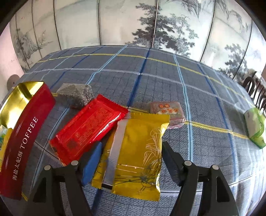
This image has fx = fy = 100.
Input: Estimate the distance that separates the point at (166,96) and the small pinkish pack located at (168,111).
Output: 0.062 metres
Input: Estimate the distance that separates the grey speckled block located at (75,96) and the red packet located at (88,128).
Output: 0.053 metres
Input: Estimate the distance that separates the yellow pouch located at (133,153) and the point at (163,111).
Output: 0.067 metres
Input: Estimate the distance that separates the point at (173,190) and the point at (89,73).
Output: 0.279 metres
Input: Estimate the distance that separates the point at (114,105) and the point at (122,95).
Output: 0.057 metres
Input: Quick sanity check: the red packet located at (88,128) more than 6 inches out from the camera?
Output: no
